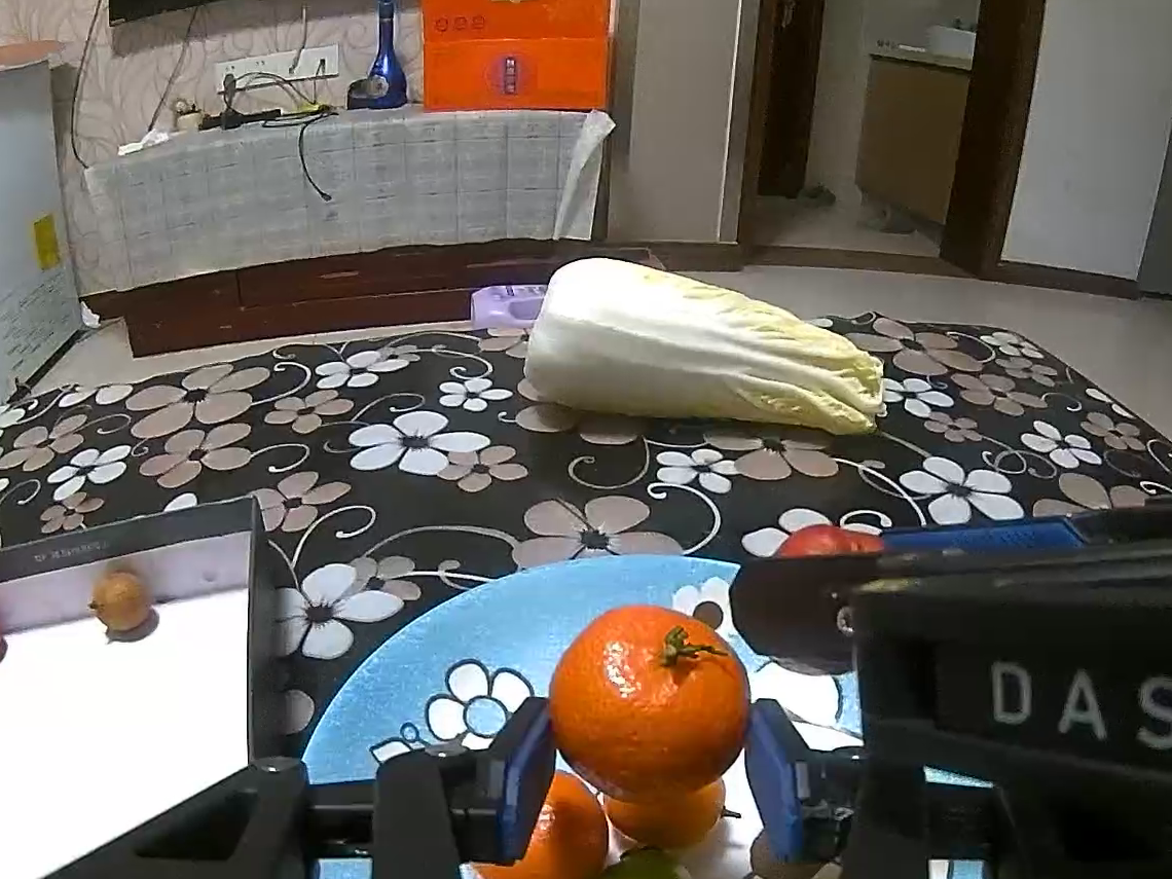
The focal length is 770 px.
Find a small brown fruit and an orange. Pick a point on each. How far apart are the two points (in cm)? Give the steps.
Small brown fruit: pixel (119, 603), depth ≈ 25.6 cm
Orange: pixel (651, 697), depth ≈ 13.4 cm
Difference across the image ≈ 21.5 cm
Depth difference = 25.6 − 13.4 = 12.2 cm
Total distance = √(difference across the image² + depth difference²) = √(21.5² + 12.2²) = 24.7 cm
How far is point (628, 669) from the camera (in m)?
0.14
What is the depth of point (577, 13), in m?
1.34
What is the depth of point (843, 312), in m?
2.01
